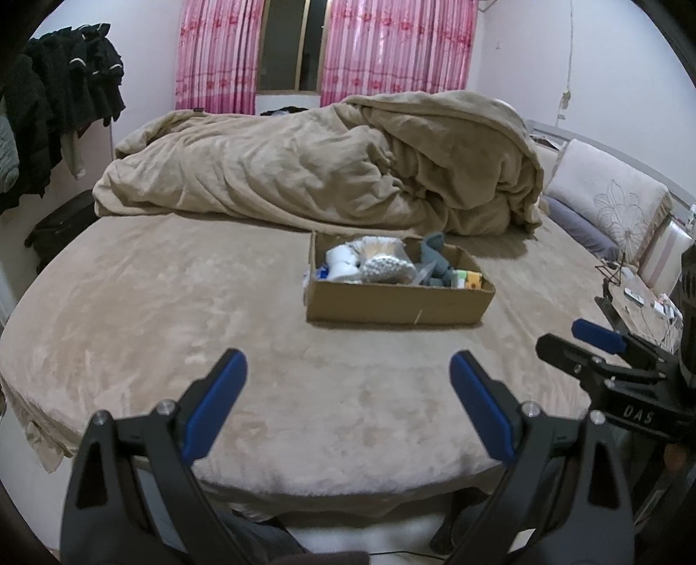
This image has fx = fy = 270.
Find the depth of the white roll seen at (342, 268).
34.5 cm
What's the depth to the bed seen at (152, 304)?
30.6 cm
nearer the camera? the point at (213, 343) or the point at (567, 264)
the point at (213, 343)
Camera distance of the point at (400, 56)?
195.7 cm
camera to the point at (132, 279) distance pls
33.6 cm
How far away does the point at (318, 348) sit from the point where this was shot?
30.0 cm
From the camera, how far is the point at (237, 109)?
214.0 cm
